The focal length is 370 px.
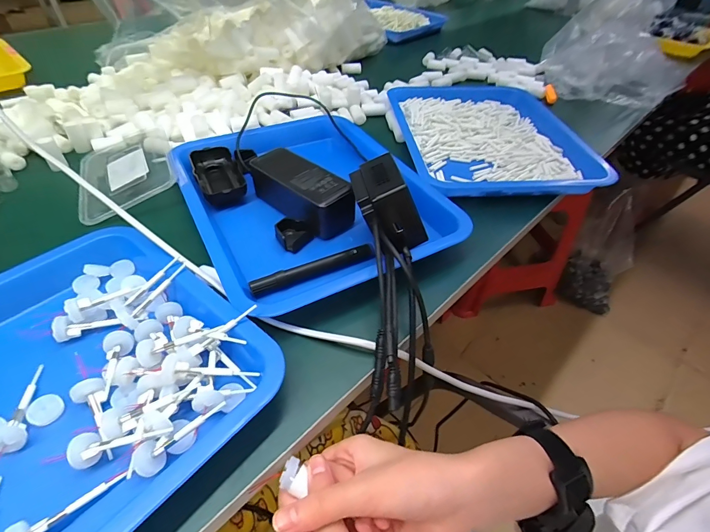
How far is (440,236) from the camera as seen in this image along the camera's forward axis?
16.54 inches

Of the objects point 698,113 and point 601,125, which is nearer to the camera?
point 601,125

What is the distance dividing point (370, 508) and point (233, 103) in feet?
1.963

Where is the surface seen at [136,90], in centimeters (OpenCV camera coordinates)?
(-34.6, -27.8, 59.1)

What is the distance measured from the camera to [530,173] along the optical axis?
0.501m

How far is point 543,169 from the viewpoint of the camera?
51.5 centimetres

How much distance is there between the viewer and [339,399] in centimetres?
29.2

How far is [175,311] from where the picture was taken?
32.3 cm

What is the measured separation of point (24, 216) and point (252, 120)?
0.313 m

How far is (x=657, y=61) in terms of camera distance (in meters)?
0.642

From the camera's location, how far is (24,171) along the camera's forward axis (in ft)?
1.589

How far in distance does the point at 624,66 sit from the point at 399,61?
57.1 centimetres

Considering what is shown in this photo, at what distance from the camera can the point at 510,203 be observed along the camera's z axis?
0.528 meters

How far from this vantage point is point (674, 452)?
0.285m

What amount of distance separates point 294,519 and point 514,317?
4.063ft

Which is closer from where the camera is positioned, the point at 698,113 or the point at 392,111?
the point at 392,111

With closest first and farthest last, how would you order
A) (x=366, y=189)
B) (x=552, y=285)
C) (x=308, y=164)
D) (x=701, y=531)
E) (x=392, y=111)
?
1. (x=701, y=531)
2. (x=366, y=189)
3. (x=308, y=164)
4. (x=392, y=111)
5. (x=552, y=285)

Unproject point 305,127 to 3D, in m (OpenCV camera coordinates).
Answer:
(-0.076, -0.215, 0.579)

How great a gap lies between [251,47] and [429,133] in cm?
33.9

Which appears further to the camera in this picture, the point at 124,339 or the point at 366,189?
the point at 366,189

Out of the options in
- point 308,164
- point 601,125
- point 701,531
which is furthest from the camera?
point 601,125

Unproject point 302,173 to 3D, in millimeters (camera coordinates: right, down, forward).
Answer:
(-58, -104, 416)

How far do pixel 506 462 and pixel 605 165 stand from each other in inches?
16.95
